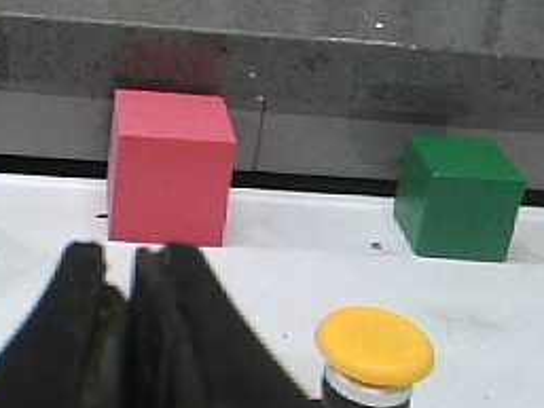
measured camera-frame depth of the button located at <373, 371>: 0.340 meters.
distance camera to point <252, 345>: 0.098 meters.
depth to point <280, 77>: 0.574 meters.
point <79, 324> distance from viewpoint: 0.099 meters.
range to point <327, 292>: 0.518 meters.
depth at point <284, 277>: 0.523 meters.
